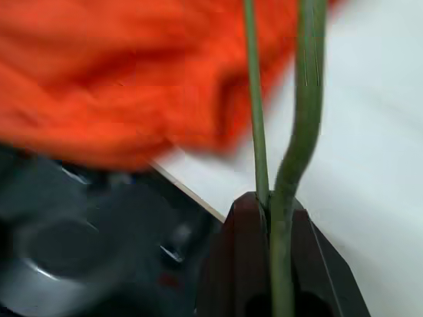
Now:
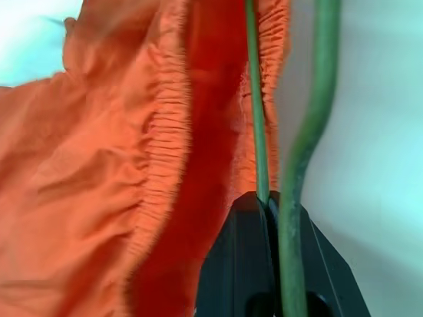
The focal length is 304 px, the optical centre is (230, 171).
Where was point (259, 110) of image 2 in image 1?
moved
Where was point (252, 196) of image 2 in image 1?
on the gripper
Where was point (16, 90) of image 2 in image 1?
out of view
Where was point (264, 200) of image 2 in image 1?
on the gripper
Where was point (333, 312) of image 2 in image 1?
on the gripper
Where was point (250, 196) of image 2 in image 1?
on the gripper
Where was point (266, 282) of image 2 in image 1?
on the gripper
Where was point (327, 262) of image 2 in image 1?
on the gripper
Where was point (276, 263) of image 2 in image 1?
on the gripper
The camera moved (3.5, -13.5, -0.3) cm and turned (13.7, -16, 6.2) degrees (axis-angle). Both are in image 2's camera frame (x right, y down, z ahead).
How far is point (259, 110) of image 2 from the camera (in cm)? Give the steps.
In image 1: it moved, so can't triangulate
Estimated depth ≈ 9.0 cm
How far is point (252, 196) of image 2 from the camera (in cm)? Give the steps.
In image 1: it moves with the camera, so can't triangulate
Estimated depth ≈ 8.4 cm
